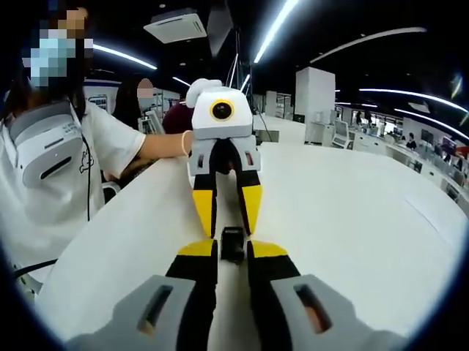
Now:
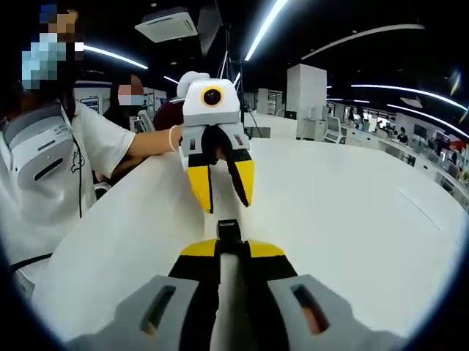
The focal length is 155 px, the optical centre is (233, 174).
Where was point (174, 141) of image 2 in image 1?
[186, 145]
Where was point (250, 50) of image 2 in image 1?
[260, 52]
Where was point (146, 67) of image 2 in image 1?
[155, 68]
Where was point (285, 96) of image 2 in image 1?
[293, 99]
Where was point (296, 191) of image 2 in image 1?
[304, 199]
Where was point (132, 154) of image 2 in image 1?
[141, 156]
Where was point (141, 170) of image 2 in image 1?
[151, 173]
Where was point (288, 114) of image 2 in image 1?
[296, 117]
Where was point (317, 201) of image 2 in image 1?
[324, 209]
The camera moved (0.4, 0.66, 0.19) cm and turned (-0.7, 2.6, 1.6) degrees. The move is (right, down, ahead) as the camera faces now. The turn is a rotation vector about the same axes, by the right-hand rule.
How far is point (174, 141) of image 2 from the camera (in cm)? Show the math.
In image 1: (186, 145)
Lens distortion: too large to triangulate
Depth by eye ≈ 33.9 cm
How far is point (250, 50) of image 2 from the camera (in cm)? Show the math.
In image 1: (260, 52)
Lens distortion: too large to triangulate
Depth by eye ≈ 331.0 cm
